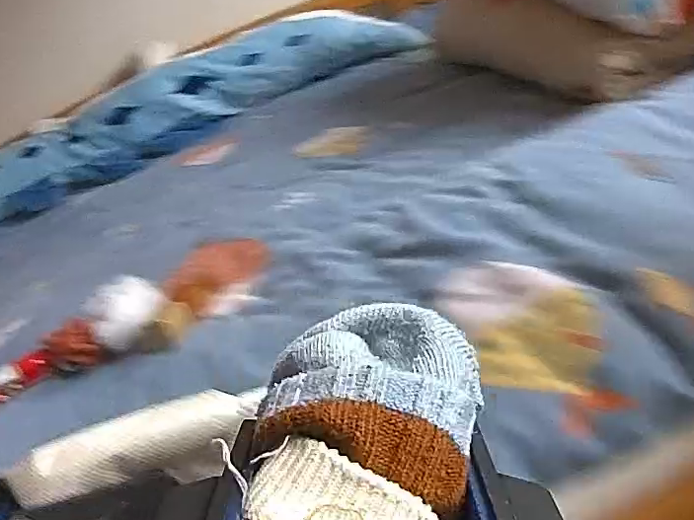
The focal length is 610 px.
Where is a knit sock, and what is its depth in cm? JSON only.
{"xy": [367, 410], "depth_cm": 9.4}
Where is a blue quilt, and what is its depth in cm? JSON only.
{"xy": [626, 259], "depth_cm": 37.6}
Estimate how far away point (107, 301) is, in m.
0.53
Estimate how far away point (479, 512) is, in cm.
8.7
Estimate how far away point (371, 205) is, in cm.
61.7
